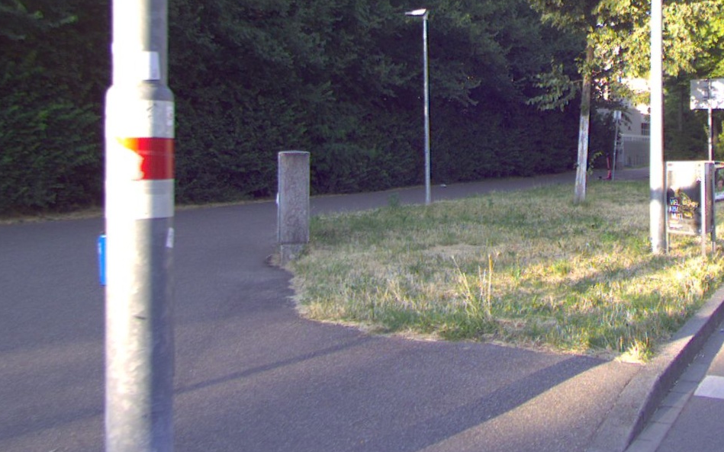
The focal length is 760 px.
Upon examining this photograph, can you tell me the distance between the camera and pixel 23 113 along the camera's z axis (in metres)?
14.8

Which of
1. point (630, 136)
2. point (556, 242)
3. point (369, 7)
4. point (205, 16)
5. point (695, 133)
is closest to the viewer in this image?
point (556, 242)

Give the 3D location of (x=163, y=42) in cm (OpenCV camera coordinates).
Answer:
(-436, -396, 1740)

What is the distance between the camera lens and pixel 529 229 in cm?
1104

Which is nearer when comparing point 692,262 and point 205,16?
point 692,262

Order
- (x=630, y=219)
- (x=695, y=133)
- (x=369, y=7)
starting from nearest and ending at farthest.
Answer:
(x=630, y=219)
(x=369, y=7)
(x=695, y=133)

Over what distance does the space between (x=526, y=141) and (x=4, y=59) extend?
23485 mm

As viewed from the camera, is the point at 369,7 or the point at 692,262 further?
the point at 369,7

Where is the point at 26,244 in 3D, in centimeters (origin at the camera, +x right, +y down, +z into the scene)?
(-473, 21, 1177)

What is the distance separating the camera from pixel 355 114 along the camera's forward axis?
75.2 feet

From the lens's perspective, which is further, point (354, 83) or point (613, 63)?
point (354, 83)

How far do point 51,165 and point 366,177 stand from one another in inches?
425

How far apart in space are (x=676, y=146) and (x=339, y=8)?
2280 cm

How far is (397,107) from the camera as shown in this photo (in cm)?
2612

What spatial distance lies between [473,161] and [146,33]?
15.4 metres

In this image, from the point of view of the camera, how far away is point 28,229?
1357 cm

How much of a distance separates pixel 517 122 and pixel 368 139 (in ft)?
38.2

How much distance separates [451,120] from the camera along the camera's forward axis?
2930 cm

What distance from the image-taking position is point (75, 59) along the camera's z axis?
15759 mm

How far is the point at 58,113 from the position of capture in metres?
15.4

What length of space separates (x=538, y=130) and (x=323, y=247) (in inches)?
1075

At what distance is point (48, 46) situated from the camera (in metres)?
15.0

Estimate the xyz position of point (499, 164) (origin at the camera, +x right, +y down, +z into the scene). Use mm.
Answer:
(5904, -2515, 31959)
